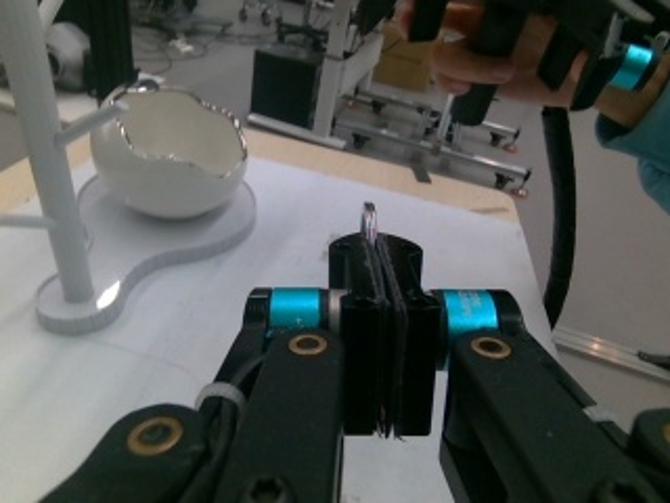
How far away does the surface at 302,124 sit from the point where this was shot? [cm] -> 226.3 cm
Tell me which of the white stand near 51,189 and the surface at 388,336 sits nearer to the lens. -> The surface at 388,336
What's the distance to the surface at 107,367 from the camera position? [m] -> 0.302 m
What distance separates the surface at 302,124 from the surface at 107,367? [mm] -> 2086 mm
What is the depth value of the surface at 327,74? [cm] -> 207.1 cm
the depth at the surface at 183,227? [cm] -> 41.6 cm
